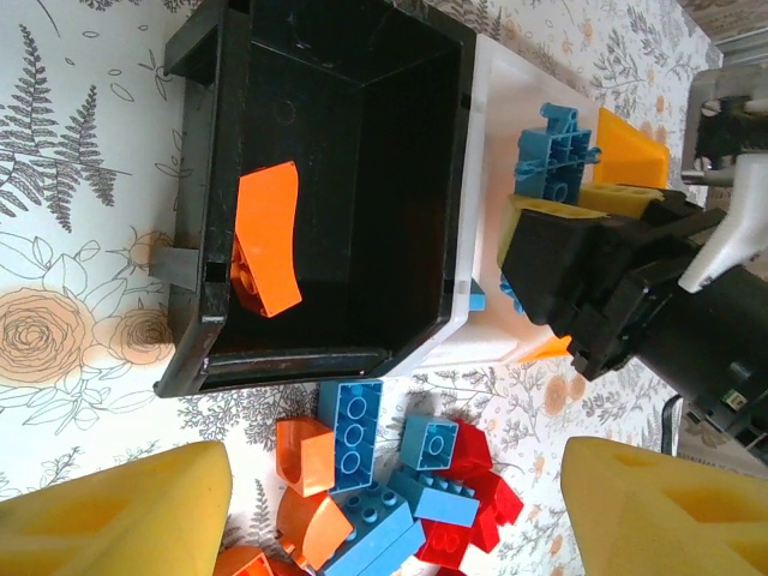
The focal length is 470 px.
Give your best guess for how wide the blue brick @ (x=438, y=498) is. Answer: 0.028 meters
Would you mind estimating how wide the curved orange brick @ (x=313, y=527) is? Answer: 0.040 meters
